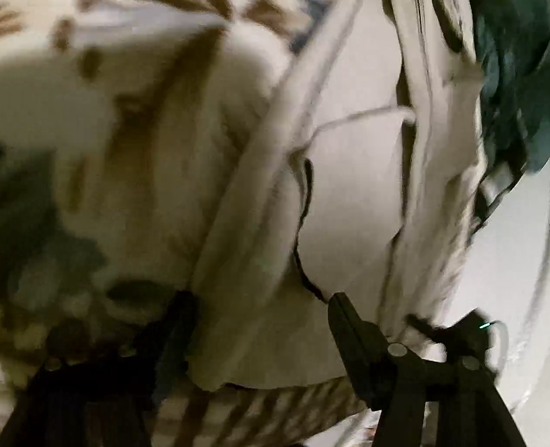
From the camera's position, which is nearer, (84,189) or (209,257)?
(84,189)

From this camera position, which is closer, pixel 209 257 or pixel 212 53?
pixel 212 53

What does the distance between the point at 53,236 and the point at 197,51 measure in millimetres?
84

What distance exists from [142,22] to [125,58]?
0.015 meters

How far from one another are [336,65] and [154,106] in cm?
9.9

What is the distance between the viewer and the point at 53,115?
57 millimetres

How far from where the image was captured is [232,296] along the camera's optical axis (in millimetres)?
112

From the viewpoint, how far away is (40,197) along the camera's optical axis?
2.43 inches

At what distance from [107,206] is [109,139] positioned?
23 millimetres

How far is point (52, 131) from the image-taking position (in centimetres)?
5.9

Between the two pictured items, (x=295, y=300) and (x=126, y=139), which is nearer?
(x=126, y=139)

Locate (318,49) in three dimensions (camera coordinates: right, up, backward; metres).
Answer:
(0.024, 0.088, -0.115)

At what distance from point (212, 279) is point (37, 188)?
0.079 meters

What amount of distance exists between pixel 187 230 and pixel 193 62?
6.6 centimetres

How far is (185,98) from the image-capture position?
8.6 cm

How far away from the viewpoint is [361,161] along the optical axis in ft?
0.510

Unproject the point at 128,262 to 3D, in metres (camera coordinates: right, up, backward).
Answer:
(-0.054, -0.014, -0.088)

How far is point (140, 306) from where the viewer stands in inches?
3.76

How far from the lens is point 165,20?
0.229ft

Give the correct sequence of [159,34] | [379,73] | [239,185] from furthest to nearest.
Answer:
[379,73]
[239,185]
[159,34]

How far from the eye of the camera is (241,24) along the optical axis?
8.9 cm

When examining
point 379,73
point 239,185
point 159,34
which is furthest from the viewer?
point 379,73

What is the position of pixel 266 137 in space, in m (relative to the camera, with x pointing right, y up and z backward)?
(-0.003, 0.036, -0.108)
